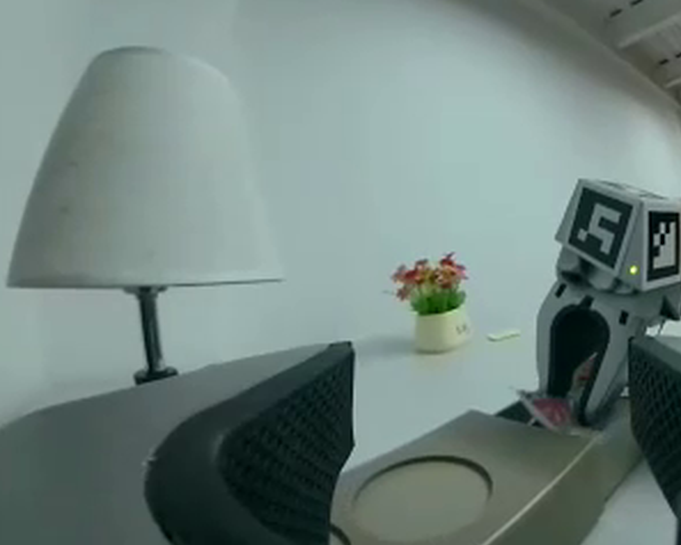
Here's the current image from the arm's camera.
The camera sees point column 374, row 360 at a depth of 75 centimeters.
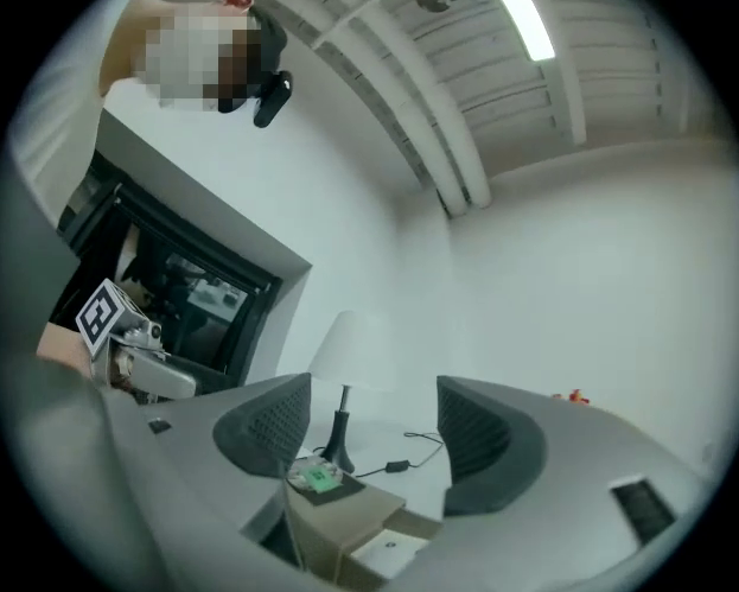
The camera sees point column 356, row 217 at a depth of 105 centimeters.
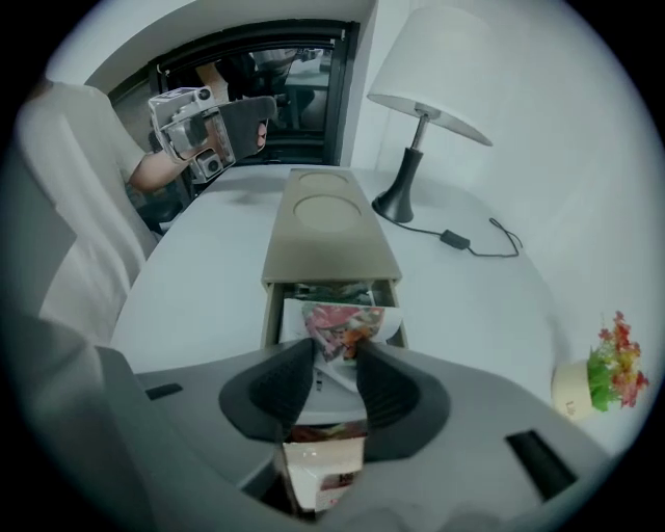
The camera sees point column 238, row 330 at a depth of 15 centimeters.
